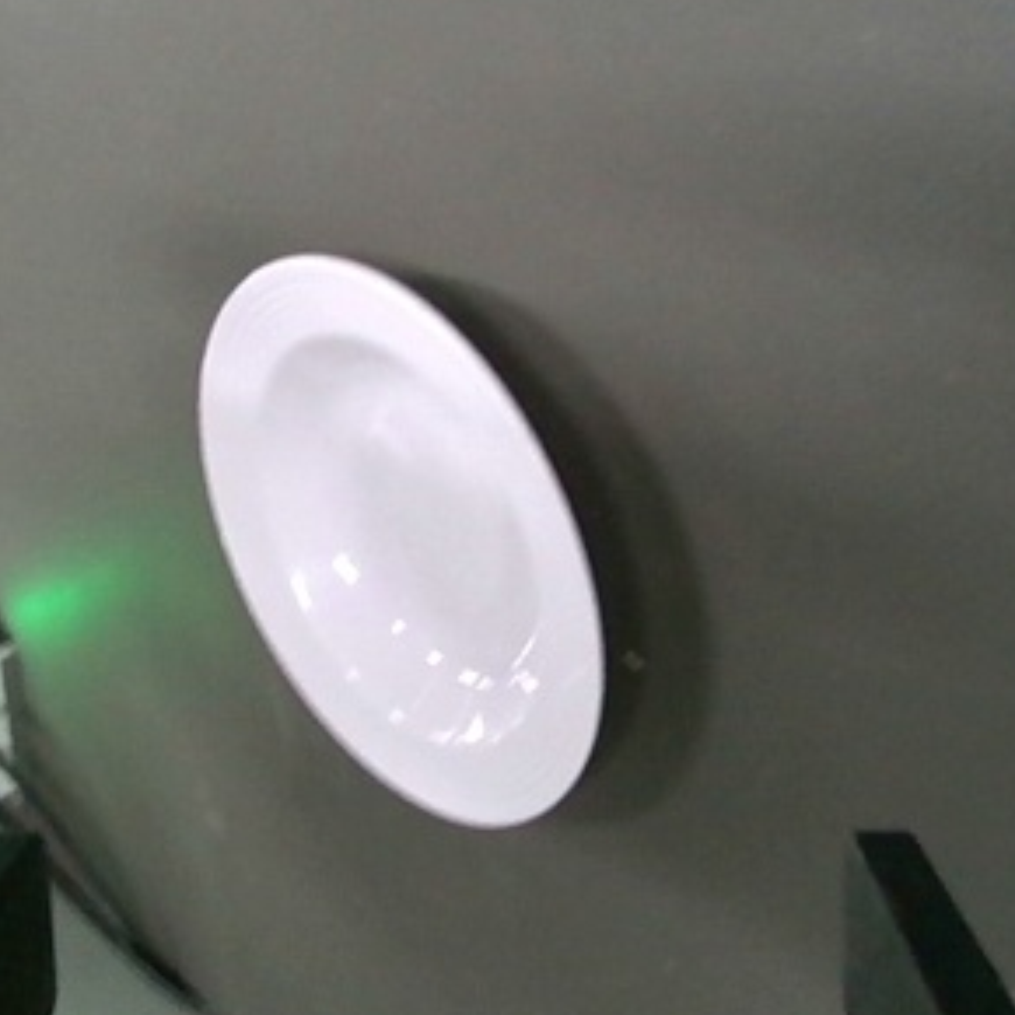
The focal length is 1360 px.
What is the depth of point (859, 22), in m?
0.32
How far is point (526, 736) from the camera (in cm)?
46.8
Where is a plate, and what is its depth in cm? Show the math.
Pixel: (397, 519)
Endpoints: (265, 267), (539, 814)
Size in the image = sqrt((539 - 265)**2 + (814 - 267)**2) = 612 px
Physical size ~ 21.3 cm
Distance = focal length * physical size / size in the image = 1360 * 21.3 / 612 = 47.3 cm
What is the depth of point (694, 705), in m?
0.44
